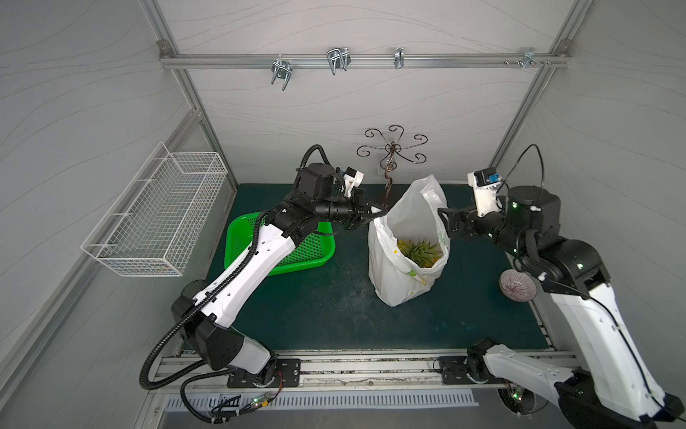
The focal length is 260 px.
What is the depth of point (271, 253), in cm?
46.3
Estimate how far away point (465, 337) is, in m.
0.82
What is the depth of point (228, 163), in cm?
115.2
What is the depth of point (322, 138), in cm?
106.3
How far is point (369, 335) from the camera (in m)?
0.82
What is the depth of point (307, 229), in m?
0.51
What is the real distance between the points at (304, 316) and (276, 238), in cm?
49.3
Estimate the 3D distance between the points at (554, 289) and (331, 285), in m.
0.67
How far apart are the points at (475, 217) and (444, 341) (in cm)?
48.4
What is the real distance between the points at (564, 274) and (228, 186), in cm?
124.2
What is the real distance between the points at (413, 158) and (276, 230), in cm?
56.0
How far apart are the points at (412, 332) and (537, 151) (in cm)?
65.2
